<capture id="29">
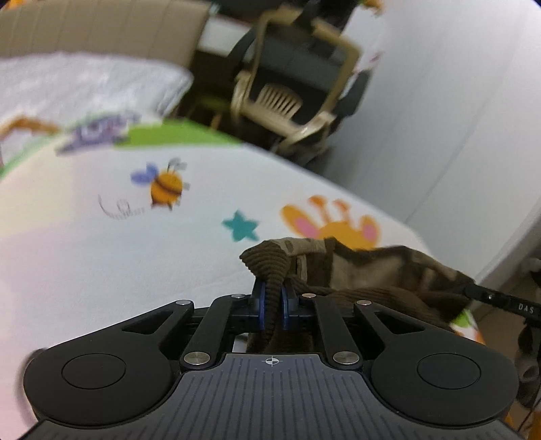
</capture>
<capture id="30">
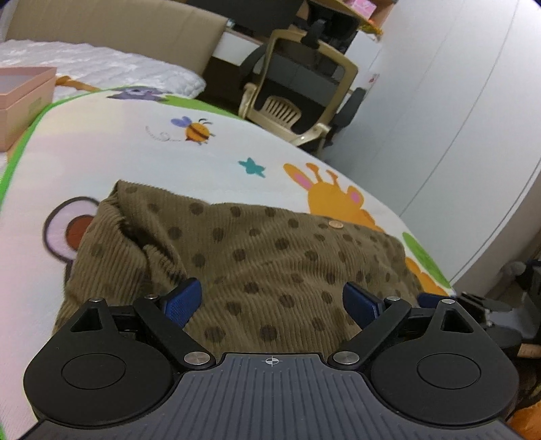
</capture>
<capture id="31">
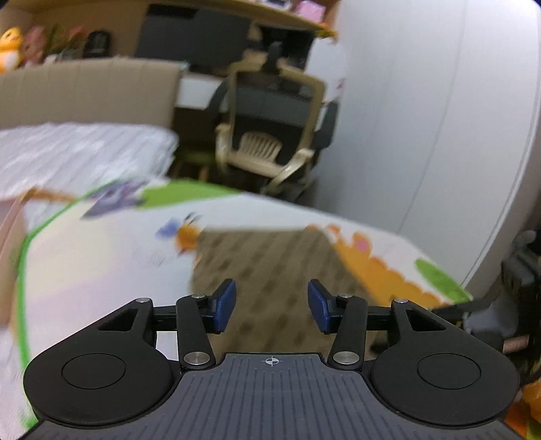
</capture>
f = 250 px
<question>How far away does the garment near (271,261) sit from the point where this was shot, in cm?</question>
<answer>About 25.5 cm</answer>
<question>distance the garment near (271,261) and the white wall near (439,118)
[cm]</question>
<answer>About 94.7 cm</answer>
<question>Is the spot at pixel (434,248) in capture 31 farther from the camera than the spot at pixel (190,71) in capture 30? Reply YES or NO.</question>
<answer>NO</answer>
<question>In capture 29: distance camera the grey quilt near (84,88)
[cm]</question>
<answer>About 45.5 cm</answer>
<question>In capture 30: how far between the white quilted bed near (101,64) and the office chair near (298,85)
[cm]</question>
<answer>About 100.1 cm</answer>
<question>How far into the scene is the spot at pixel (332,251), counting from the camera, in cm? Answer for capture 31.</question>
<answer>About 32.6 cm</answer>
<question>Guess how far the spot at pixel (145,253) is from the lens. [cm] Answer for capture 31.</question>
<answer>About 29.5 cm</answer>
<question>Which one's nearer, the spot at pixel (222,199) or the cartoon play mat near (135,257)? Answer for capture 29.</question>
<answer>The cartoon play mat near (135,257)</answer>
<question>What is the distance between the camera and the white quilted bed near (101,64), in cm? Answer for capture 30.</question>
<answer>About 56.0 cm</answer>
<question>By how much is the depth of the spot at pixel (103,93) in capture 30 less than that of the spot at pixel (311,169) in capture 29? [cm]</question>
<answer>136.3 cm</answer>
